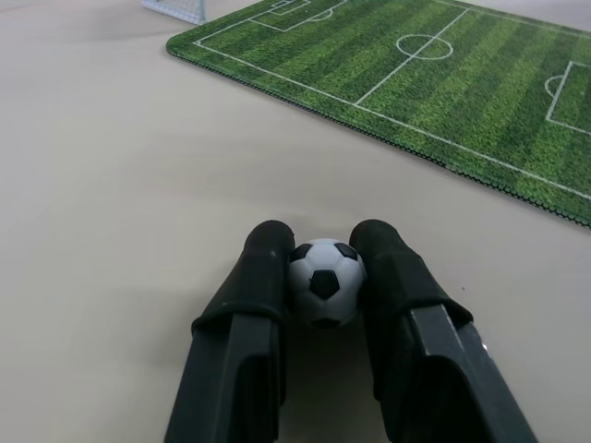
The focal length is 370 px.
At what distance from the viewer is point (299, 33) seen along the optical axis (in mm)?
216

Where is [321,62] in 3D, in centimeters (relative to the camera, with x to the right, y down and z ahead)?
(1.4, -8.5, 19.1)

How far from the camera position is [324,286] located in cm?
7.8

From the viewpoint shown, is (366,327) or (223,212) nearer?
(366,327)

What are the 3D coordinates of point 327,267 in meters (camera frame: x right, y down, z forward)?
(0.007, 0.010, 0.079)

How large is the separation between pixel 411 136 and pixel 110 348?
0.128m

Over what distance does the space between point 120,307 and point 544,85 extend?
8.28 inches

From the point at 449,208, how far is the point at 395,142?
3.8 cm

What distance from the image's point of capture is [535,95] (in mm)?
172

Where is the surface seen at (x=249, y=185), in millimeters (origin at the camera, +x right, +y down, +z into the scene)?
(-16, -13, 128)

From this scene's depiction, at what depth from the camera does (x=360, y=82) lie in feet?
0.580

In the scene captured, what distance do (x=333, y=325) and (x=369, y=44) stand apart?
0.183 meters

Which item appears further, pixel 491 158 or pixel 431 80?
pixel 431 80

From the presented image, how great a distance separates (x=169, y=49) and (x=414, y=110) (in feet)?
0.450

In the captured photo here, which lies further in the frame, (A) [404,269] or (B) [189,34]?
(B) [189,34]

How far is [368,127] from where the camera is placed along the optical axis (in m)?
0.151

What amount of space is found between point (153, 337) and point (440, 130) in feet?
0.429

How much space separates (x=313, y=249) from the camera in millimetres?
83

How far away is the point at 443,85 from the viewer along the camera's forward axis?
176 mm

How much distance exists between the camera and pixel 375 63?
191 millimetres

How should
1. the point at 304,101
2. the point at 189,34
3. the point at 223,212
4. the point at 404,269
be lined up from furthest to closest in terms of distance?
the point at 189,34, the point at 304,101, the point at 223,212, the point at 404,269

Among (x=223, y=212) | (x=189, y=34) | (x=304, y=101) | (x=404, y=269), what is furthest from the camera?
(x=189, y=34)

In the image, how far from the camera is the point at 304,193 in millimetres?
126
